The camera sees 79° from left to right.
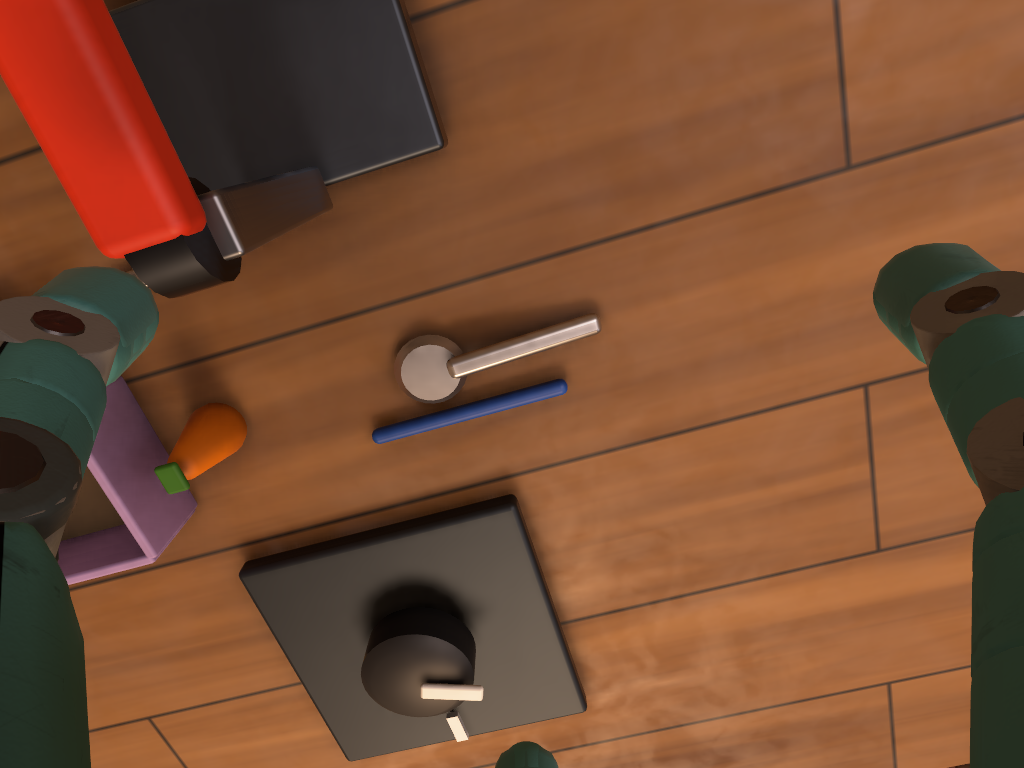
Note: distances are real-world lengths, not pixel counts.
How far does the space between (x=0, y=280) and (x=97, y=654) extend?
26.1 cm

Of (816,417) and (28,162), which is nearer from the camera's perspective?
(28,162)

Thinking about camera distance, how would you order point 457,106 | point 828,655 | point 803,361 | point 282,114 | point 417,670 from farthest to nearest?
1. point 828,655
2. point 417,670
3. point 803,361
4. point 457,106
5. point 282,114

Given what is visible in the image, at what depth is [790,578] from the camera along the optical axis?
40.2 centimetres

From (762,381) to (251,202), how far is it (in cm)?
27.4

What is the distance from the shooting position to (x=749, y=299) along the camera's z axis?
0.328 metres

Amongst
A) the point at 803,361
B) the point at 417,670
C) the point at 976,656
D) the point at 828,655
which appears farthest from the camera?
the point at 828,655

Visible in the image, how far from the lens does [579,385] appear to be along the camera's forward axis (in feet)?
1.141

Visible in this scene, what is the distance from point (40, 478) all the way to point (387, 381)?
265 mm

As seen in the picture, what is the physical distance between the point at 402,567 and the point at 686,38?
32.0cm

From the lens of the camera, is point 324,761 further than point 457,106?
Yes

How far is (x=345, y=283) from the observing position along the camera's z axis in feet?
1.064

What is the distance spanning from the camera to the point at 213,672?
1.420ft

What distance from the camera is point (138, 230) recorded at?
0.168 metres

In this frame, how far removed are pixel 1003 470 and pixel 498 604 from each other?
1.127 feet

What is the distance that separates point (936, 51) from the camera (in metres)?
0.283

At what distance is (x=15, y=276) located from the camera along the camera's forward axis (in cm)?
32.2

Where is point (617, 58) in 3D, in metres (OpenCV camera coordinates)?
(0.048, -0.149, 0.283)

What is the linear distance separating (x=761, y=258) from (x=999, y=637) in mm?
281

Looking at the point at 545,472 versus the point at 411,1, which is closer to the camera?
the point at 411,1

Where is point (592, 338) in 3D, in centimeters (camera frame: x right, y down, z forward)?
(4.4, -2.5, 33.7)

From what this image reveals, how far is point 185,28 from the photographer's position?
25.7cm

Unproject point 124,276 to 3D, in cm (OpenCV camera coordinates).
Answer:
(-8.5, -2.4, 13.6)
